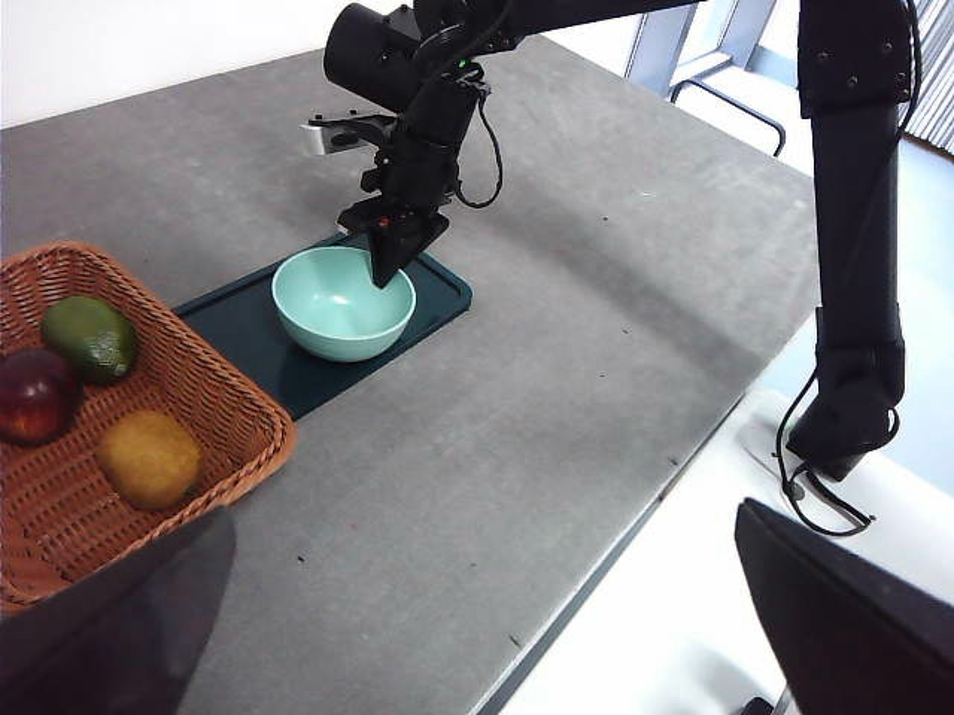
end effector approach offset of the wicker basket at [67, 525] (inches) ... 11
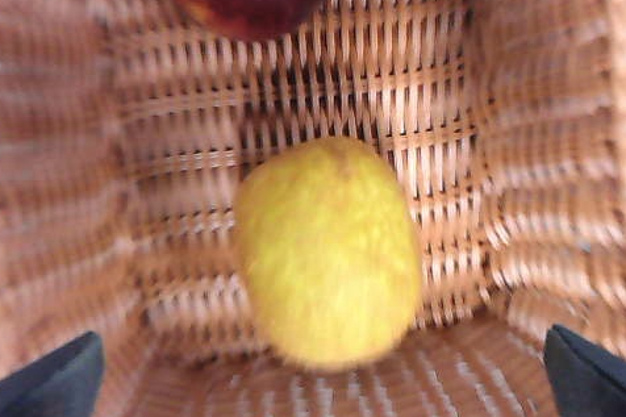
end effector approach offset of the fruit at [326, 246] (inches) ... 2
